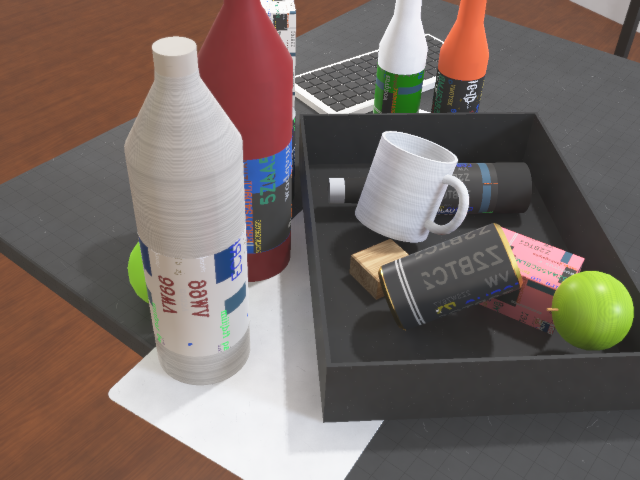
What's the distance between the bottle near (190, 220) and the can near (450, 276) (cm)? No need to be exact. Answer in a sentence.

A string stretched from the bottle near (190, 220) to the can near (450, 276) would measure 25cm.

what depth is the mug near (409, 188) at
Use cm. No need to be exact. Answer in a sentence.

The camera's distance to the mug near (409, 188) comes out to 74cm.

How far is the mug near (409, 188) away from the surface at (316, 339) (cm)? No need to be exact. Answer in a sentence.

The mug near (409, 188) and the surface at (316, 339) sit about 18cm from each other.

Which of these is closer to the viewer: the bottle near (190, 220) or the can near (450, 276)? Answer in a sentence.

Checking the bottle near (190, 220) against the can near (450, 276), the one with less depth is the bottle.

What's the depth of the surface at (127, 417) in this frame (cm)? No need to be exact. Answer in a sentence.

The range from the camera to the surface at (127, 417) is 174cm.

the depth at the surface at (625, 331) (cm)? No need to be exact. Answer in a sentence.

The distance between the lens and the surface at (625, 331) is 63cm.

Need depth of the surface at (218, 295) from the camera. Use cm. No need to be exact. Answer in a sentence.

From where the picture was taken, the surface at (218, 295) is about 60cm away.

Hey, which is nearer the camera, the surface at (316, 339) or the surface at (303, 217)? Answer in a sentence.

Of the surface at (316, 339) and the surface at (303, 217), the shallower in depth is the surface at (316, 339).

